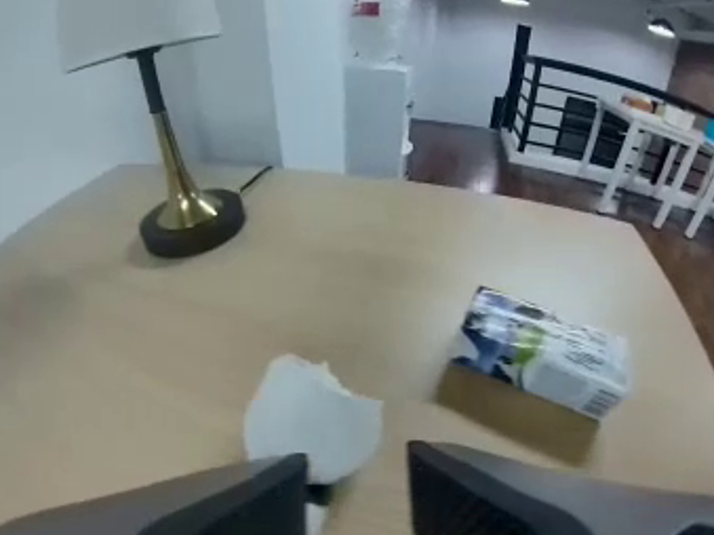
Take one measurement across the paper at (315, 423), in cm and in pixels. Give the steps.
Actual size ≈ 6.4 cm
Edges: (254, 398), (375, 448)
Apparent size = √((375 − 254)² + (448 − 398)²) = 131 px
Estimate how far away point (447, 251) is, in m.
0.324
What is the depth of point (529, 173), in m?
2.545
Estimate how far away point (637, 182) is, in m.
2.299
